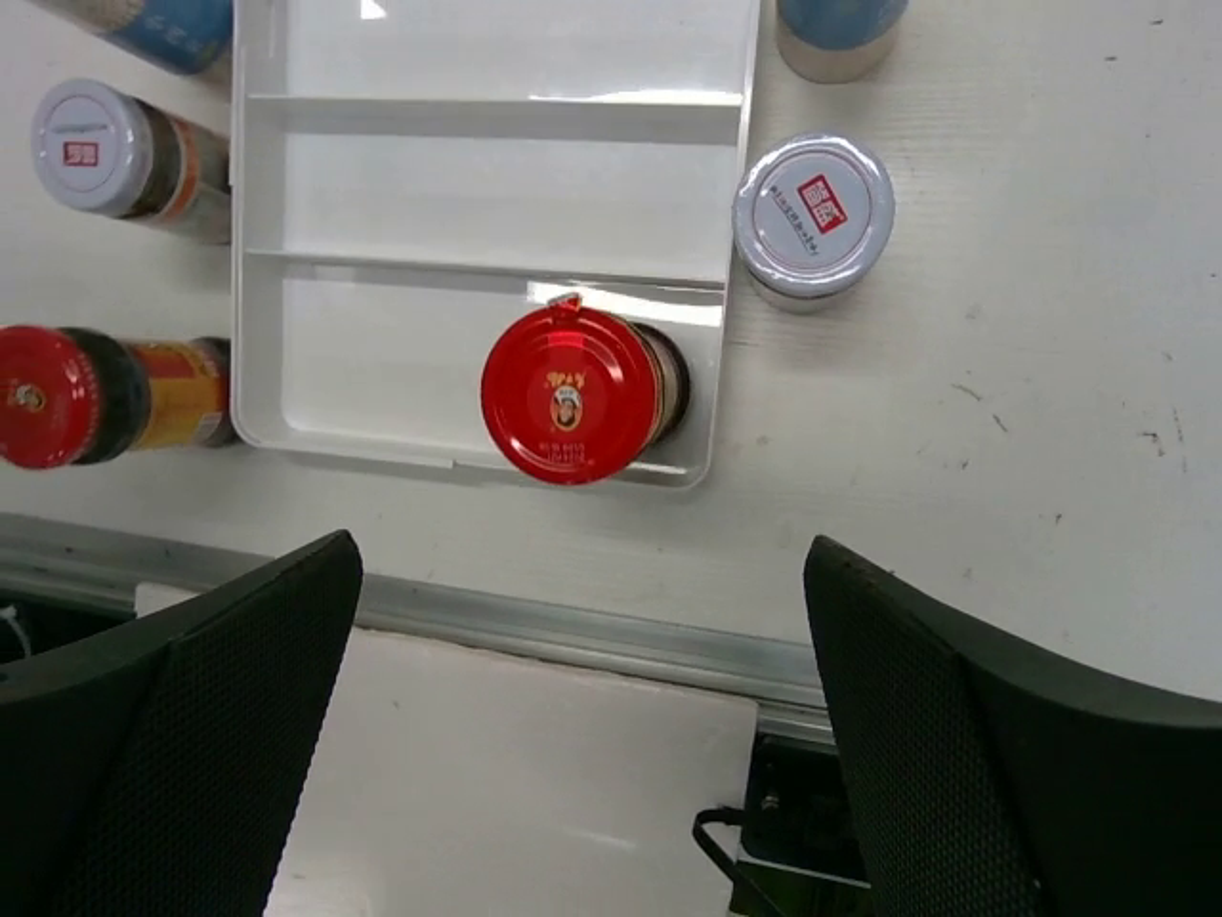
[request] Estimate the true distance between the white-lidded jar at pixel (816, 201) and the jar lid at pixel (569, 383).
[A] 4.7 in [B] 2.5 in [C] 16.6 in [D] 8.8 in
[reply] A
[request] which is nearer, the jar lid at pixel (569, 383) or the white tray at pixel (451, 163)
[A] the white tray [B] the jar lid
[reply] B
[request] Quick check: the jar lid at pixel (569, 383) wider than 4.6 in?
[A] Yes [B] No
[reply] B
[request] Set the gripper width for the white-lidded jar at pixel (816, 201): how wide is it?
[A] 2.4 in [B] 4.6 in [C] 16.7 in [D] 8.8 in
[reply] A
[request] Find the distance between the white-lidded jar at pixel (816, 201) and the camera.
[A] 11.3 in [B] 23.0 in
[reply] A
